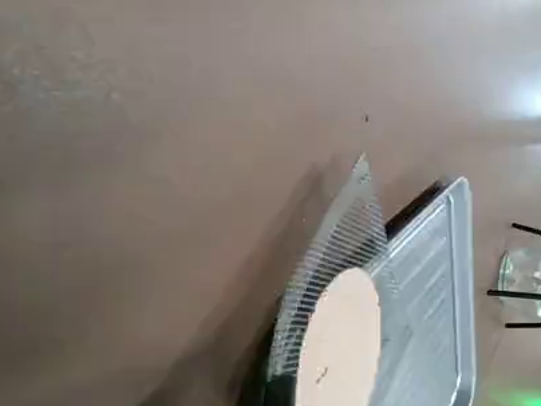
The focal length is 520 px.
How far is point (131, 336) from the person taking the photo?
0.15 m

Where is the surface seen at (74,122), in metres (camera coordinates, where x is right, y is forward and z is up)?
(-0.048, 0.131, 0.020)

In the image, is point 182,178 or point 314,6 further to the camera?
point 314,6

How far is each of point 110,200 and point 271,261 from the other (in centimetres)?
7.7

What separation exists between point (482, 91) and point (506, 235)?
18.5 cm

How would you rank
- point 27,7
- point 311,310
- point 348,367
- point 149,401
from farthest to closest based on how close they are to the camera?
point 348,367 → point 311,310 → point 149,401 → point 27,7

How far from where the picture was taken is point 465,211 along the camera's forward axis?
374 mm

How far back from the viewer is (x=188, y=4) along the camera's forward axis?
16.1cm

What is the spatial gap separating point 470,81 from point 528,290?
23.6 cm

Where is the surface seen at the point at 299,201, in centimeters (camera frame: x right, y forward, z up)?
(1.2, 21.5, 0.0)

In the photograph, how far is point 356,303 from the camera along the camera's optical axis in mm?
238

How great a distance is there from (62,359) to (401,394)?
0.768ft

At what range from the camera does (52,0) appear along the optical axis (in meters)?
0.13

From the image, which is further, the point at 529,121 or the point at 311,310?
the point at 529,121

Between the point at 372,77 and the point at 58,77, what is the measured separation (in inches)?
6.87

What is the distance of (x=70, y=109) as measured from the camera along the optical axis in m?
0.13

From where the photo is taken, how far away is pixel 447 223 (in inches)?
14.55

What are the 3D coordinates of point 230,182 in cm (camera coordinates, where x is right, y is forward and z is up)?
(-1.3, 18.0, 0.7)

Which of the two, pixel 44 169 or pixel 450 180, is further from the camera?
pixel 450 180

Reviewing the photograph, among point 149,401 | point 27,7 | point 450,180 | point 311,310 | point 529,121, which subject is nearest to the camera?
point 27,7

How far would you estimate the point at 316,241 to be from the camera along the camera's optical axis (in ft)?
0.68

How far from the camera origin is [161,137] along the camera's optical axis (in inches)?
6.06
